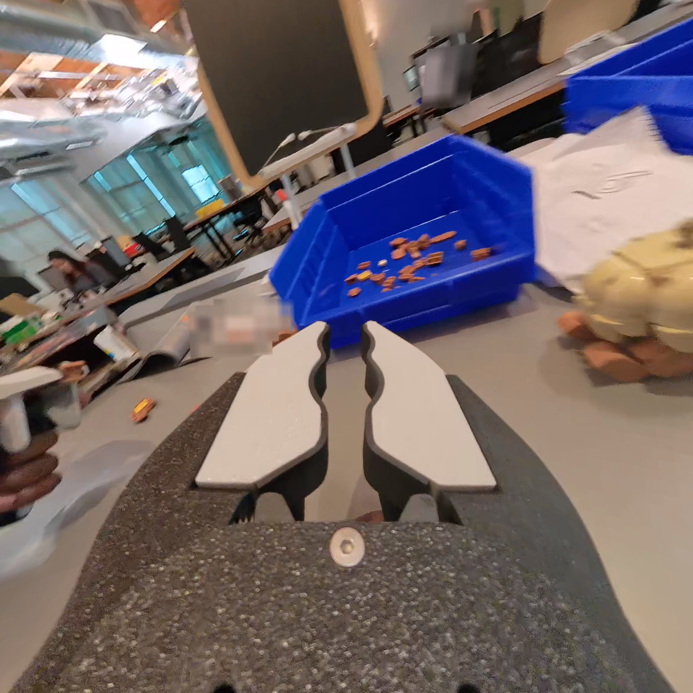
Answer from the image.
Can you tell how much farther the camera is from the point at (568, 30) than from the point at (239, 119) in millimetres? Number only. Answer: 686
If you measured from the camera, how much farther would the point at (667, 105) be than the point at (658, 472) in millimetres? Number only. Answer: 146
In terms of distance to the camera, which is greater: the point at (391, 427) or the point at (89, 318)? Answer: point at (89, 318)
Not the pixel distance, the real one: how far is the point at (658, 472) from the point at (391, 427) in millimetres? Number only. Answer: 149
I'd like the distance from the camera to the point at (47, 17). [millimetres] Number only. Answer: 2583
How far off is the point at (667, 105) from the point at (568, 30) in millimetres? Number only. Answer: 1637
